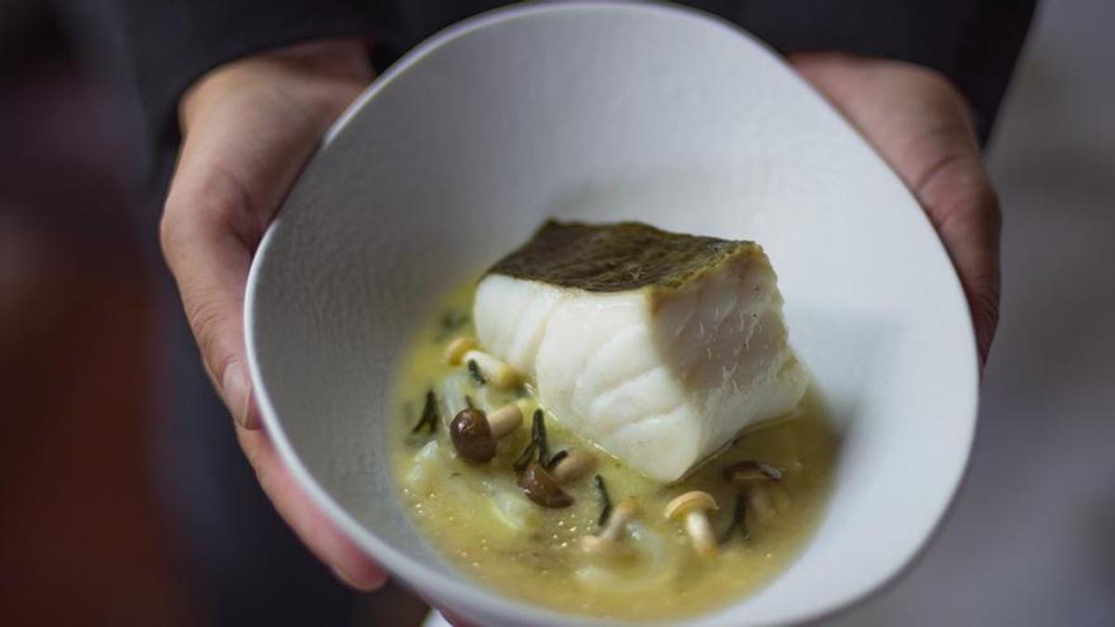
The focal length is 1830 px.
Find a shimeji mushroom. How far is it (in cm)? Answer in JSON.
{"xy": [554, 477], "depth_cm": 44.3}
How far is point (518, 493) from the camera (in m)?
0.440
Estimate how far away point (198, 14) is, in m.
0.555
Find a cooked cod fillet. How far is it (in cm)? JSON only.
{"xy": [643, 337], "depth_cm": 43.3}
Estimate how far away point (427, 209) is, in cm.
52.8
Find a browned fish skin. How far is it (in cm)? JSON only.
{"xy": [615, 255], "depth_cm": 47.7}
